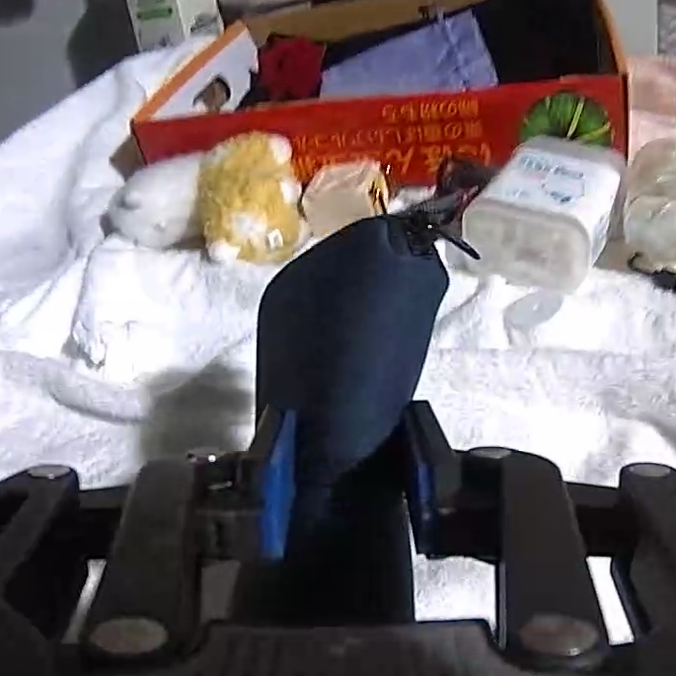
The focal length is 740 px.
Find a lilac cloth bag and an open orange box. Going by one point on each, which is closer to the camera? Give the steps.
Lilac cloth bag: pixel (415, 59), depth ≈ 57.6 cm
Open orange box: pixel (386, 118), depth ≈ 42.6 cm
Comparison: 42.6 < 57.6
Closer: open orange box
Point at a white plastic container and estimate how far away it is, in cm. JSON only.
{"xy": [549, 197], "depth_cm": 32.6}
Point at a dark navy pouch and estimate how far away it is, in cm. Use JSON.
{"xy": [346, 316], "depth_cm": 13.4}
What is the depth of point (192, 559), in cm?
7.0
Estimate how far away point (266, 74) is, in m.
0.599
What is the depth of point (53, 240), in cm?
48.5
